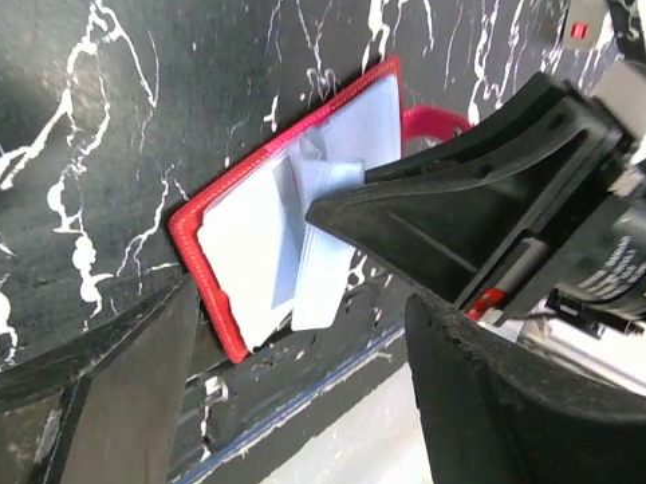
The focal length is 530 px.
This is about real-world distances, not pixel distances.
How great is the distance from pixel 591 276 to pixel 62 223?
209 millimetres

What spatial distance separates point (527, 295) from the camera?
0.223m

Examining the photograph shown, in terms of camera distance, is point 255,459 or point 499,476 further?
point 255,459

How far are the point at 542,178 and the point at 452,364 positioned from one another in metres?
0.131

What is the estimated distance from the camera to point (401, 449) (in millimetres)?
607

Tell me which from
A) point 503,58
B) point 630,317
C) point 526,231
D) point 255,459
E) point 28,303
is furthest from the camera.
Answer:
point 503,58

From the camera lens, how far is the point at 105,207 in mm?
189

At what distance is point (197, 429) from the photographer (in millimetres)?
295

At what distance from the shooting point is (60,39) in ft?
0.502

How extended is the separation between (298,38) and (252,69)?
0.095ft

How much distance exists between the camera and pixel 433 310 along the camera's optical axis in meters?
0.115

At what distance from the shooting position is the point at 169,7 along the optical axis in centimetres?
17.6

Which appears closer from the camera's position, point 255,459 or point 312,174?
point 312,174

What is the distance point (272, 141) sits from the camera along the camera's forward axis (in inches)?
9.44

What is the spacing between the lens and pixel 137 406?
3.87 inches

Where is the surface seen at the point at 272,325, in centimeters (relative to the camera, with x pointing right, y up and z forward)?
(-2.9, -4.7, 30.0)

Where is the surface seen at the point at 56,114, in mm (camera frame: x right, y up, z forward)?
(-85, 40, 162)

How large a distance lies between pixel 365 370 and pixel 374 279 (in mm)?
87

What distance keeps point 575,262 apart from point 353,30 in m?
0.147

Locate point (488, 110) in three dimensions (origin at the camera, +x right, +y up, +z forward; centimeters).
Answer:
(13.2, 10.5, 41.8)

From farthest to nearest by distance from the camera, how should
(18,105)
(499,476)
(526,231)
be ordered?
(526,231) → (18,105) → (499,476)

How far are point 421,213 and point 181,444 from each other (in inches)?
7.18

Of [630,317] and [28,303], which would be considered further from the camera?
[630,317]
